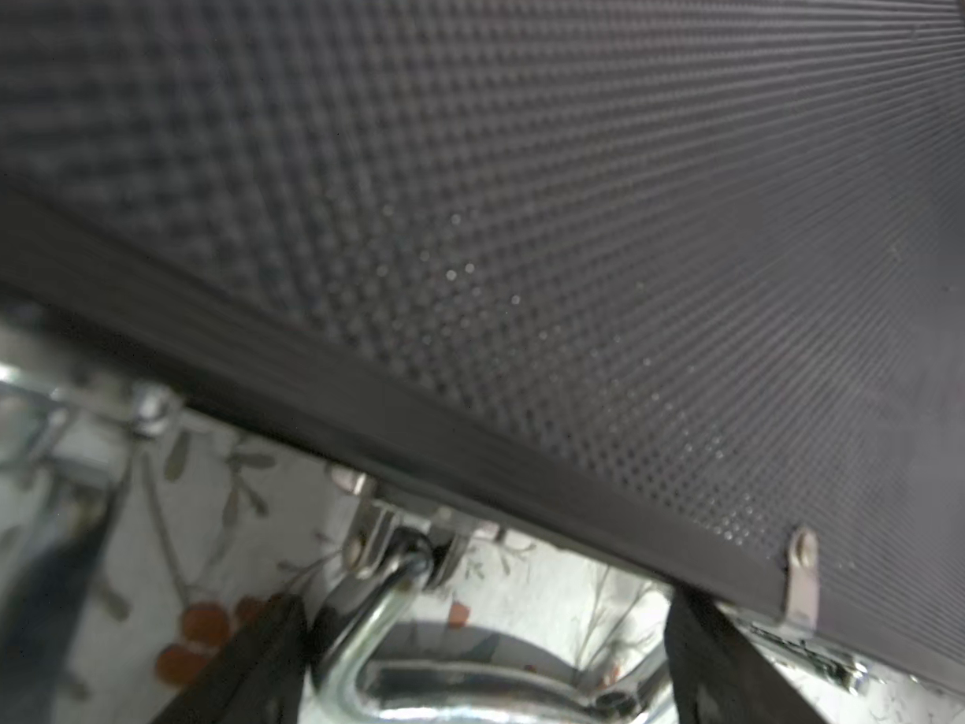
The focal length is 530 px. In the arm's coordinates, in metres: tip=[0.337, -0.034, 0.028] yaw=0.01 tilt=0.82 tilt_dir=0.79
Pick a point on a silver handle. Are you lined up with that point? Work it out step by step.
Silver handle: at (484, 703)
Spot straight below the gripper: (444, 583)
Gap right in the image ≈ 0.012 m
Gap up in the image ≈ -0.026 m
Image right, in the arm's axes = (cos(yaw), sin(yaw)) = (cos(0.01), sin(0.01)) = (1.000, 0.010)
Image up, in the arm's axes = (-sin(yaw), cos(yaw)) = (-0.010, 1.000)
Move = gap right × image right + gap up × image up = 0.012 × (1.000, 0.010) + (-0.026) × (-0.010, 1.000) = (0.012, -0.026) m
Target = tip + move = (0.337, -0.034) + (0.012, -0.026) = (0.349, -0.060) m
Length of the move = √(0.012² + (-0.026)²) = 0.029 m
Lined up (within 0.02 m)? 0.029 ≥ 0.02, so no
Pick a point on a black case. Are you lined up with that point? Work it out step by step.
Black case: at (518, 180)
Spot straight below the gripper: (444, 583)
Gap right in the image ≈ -0.022 m, ignoring height (the point only appears right of the landing spot because of the viewpoint)
Gap up in the image ≈ 0.063 m
Image right, in the arm's axes = (cos(yaw), sin(yaw)) = (cos(0.01), sin(0.01)) = (1.000, 0.010)
Image up, in the arm's axes = (-sin(yaw), cos(yaw)) = (-0.010, 1.000)
Move = gap right × image right + gap up × image up = -0.022 × (1.000, 0.010) + 0.063 × (-0.010, 1.000) = (-0.023, 0.063) m
Target = tip + move = (0.337, -0.034) + (-0.023, 0.063) = (0.314, 0.029) m
Length of the move = √((-0.023)² + 0.063²) = 0.067 m
Lined up (within 0.02 m)? 0.067 ≥ 0.02, so no
